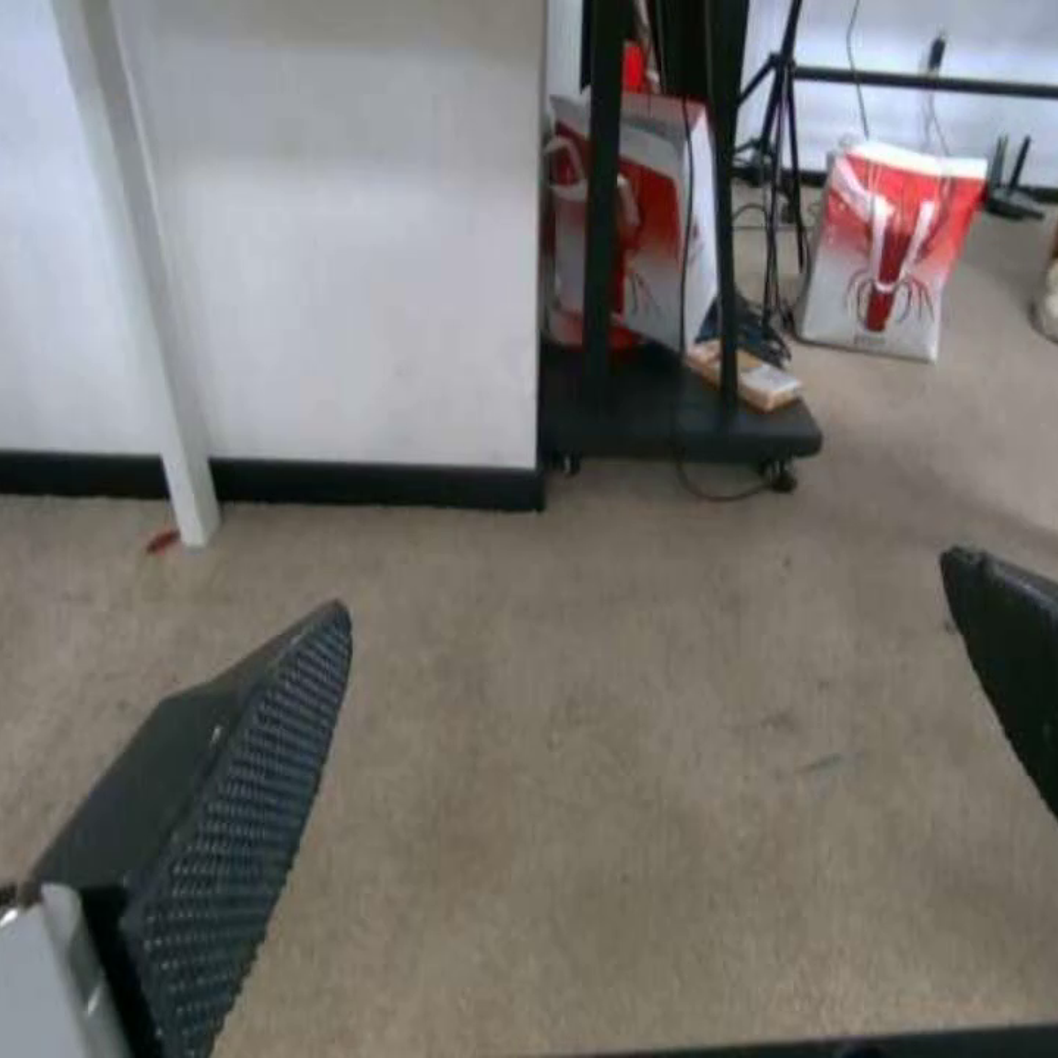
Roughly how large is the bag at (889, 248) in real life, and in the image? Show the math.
Physical size ≈ 27.1 cm
Edges: (815, 233), (954, 262)
Size in the image = √((954 - 815)² + (262 - 233)²) = 142 px
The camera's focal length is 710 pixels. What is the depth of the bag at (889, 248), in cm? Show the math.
Distance from the camera = focal length × physical size / size in the image = 710 × 27.1 / 142 = 135.5 cm
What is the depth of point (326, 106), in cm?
77.3
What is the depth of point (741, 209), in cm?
219.3
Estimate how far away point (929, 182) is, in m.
1.367
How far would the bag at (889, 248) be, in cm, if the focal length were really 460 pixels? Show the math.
Distance from the camera = focal length × physical size / size in the image = 460 × 27.1 / 142 = 87.8 cm
